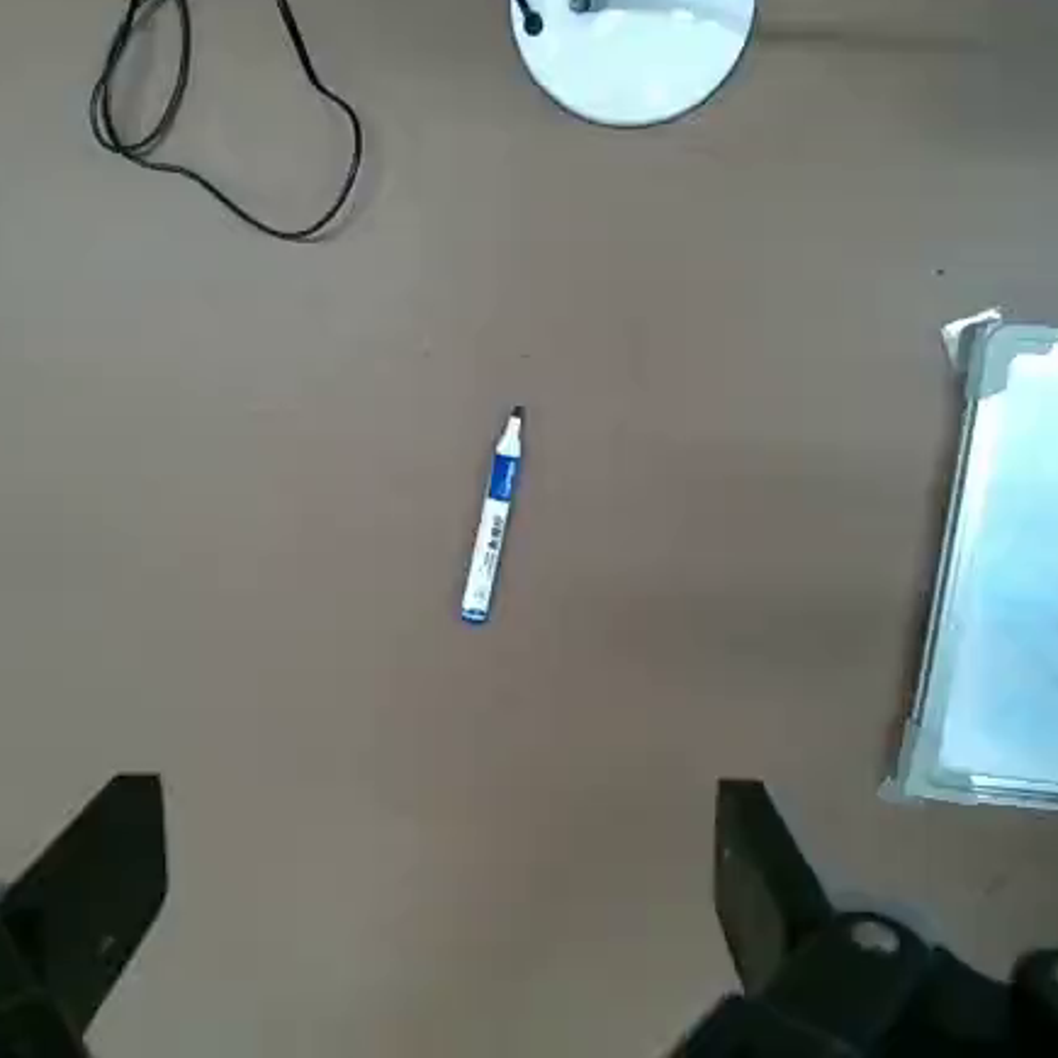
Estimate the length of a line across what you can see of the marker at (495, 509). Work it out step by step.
True size ≈ 13.4 cm
Edges: (472, 622), (517, 408)
Apparent size = √((517 - 472)² + (622 - 408)²) = 219 px
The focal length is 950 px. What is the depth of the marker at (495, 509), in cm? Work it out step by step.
Distance from the camera = focal length × true size / apparent size = 950 × 13.4 / 219 = 58.1 cm
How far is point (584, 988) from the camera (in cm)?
62.1
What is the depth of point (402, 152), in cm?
56.3
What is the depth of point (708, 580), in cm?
58.8
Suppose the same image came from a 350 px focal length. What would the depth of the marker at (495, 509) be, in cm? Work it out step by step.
Distance from the camera = focal length × true size / apparent size = 350 × 13.4 / 219 = 21.4 cm
